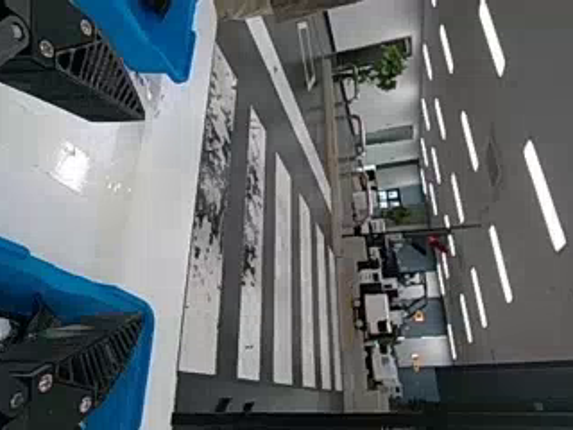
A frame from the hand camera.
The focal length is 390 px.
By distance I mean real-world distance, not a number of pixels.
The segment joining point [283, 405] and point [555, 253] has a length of 3.29 m.
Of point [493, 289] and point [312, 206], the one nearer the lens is point [312, 206].
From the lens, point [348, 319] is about 7.26 m away.
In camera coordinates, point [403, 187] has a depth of 9.98 m.
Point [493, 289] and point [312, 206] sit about 3.80 m from each other.
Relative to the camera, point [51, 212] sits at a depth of 0.39 m.
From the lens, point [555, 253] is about 4.21 m away.
